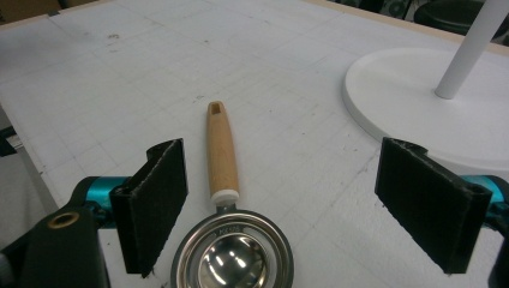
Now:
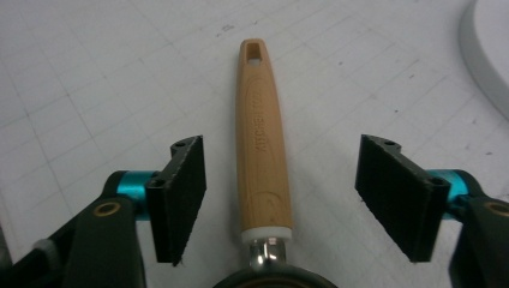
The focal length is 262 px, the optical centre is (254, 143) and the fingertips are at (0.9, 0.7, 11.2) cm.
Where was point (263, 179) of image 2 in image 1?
[221, 169]
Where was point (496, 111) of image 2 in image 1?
[360, 128]
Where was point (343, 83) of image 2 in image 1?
[272, 121]
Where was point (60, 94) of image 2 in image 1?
[94, 144]
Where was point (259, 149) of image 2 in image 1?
[219, 155]
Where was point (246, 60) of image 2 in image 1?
[211, 113]
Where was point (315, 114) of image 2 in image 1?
[255, 140]
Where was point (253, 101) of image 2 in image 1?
[215, 133]
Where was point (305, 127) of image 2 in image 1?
[249, 147]
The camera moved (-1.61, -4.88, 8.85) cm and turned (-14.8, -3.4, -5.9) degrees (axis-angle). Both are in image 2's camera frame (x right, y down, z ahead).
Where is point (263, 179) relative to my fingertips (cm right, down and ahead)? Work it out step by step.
Match in image 1: (221, 169)
Lens distortion: small
Corrected for the turn = (221, 169) rotated by (14.8, 3.4, 5.9) degrees = (238, 98)
Disparity in y = 98 - 179 = -81 px
Pixels from centre = 98 - 143 = -45 px
Depth = (focal length * move down - pixels from centre * move ahead) / disparity = (262 * (-4.88) - (-45) * 8.85) / (-81) = (-1278.56 - (-398.25)) / (-81) = -880.31 / (-81) = 10.9 cm
Right of the camera = (x - centre x) * depth / focal length = (263 - 254) * 10.9 / 262 = 0.4 cm
Down from the camera = (y - centre y) * depth / focal length = (179 - 143) * 10.9 / 262 = 1.5 cm
From the fingertips = (right, down, depth) - fingertips = (0.4, 1.5, 10.9) - (0.9, 0.7, 11.2) = (-0.5, 0.8, -0.3) cm
Is that point where the fingertips would close? yes
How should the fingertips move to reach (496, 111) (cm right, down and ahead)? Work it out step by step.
Match in image 1: (360, 128)
Lens distortion: small
Corrected for the turn = (360, 128) rotated by (14.8, 3.4, 5.9) degrees = (389, 69)
Disparity in x = 389 - 496 = -107 px
Pixels from centre = 389 - 254 = 135 px
Depth = (focal length * move right - pixels from centre * move ahead) / disparity = (262 * (-1.61) - 135 * 8.85) / (-107) = (-421.82 - 1194.75) / (-107) = -1616.57 / (-107) = 15.1 cm
Right of the camera ≈ 14.1 cm
Down from the camera ≈ -1.9 cm
From the fingertips = (right, down, depth) - fingertips = (14.1, -1.9, 15.1) - (0.9, 0.7, 11.2) = (13.2, -2.6, 3.9) cm
Is that point where the fingertips would close? no
